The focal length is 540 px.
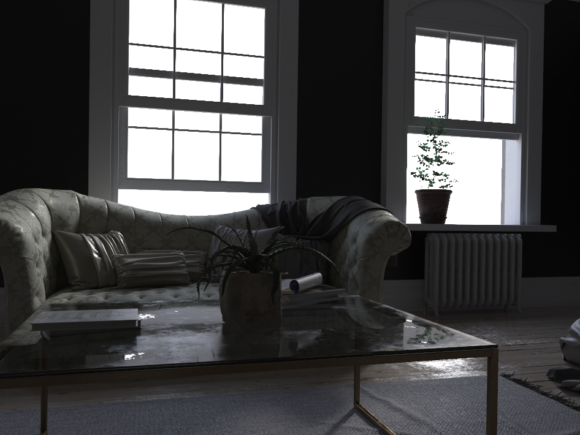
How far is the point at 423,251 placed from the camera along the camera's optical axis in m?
5.66

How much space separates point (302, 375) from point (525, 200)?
3.77 meters

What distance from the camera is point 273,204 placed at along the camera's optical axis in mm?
4637

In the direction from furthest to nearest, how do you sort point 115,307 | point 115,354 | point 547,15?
1. point 547,15
2. point 115,307
3. point 115,354

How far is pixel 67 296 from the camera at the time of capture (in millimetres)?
3356

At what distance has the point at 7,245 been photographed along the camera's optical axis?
3106 mm

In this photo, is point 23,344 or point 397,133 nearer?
point 23,344

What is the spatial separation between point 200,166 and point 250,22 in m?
1.42

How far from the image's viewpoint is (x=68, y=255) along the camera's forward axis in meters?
3.69

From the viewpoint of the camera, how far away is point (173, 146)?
4939 mm

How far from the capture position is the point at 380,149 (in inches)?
218

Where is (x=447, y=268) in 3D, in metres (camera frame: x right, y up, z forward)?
(1.58, -0.51, 5.40)

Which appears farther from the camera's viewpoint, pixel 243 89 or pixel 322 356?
pixel 243 89

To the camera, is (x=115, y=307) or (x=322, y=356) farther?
(x=115, y=307)

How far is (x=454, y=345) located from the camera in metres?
1.63

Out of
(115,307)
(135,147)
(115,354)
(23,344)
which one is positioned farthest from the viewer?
(135,147)

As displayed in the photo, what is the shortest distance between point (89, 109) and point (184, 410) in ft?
9.84

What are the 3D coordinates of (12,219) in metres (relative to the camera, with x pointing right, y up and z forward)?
(-1.62, -0.01, 3.20)

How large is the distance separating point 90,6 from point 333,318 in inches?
152

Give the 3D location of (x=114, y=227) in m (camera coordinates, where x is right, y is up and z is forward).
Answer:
(-1.34, -0.08, 4.16)

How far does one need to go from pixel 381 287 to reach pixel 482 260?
7.06 feet

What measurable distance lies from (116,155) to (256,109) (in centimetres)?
133

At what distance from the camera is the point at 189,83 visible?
493 cm
